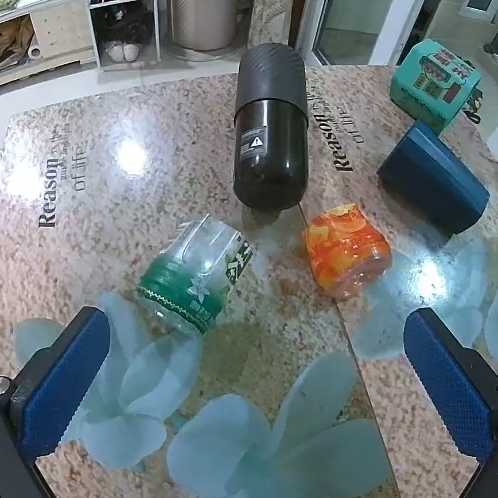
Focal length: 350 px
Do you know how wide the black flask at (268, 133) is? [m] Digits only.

0.067

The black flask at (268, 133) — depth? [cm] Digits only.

30.0

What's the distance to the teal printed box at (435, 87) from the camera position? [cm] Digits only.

37.5

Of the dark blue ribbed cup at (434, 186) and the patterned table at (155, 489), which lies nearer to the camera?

patterned table

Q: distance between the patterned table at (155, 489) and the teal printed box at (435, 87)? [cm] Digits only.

50.0

